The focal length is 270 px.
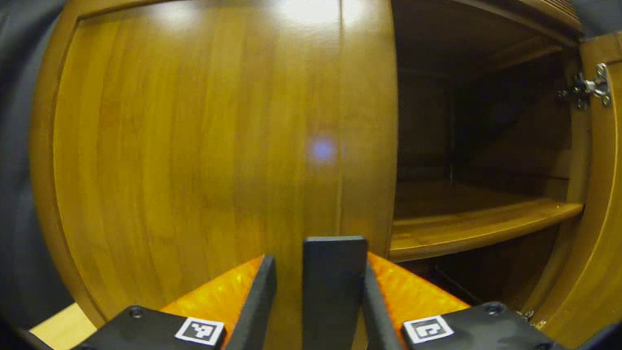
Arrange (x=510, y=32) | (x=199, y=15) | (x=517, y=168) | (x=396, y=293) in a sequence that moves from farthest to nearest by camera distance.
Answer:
(x=517, y=168) > (x=510, y=32) > (x=199, y=15) > (x=396, y=293)

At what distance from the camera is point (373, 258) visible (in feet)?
0.460

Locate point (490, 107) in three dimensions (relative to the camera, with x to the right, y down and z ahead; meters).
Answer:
(0.351, -0.135, 0.406)

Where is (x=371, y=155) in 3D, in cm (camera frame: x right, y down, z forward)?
(3.8, -1.3, 16.0)

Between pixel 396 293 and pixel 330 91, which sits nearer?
pixel 396 293

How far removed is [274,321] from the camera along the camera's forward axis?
6.48 inches

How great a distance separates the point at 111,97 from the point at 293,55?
0.128 meters

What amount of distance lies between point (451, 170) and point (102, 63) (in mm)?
675

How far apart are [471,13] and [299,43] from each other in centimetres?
18.1

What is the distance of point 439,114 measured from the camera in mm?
558

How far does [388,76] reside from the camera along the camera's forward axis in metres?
0.152

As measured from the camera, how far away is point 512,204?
11.19 inches

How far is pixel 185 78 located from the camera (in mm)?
137

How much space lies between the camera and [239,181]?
15.5cm

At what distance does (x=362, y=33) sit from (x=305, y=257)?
15.8 centimetres

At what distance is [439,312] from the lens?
0.078m

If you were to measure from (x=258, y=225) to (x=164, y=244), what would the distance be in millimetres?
70

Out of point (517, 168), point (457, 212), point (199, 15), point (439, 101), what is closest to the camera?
point (199, 15)

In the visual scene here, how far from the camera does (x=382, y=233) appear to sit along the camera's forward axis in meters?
0.166

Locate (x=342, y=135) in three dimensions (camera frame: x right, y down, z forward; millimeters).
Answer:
(19, -27, 157)

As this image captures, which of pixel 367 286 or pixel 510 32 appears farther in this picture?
pixel 510 32

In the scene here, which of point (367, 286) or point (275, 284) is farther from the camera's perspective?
point (275, 284)

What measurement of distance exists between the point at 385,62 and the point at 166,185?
0.553 ft
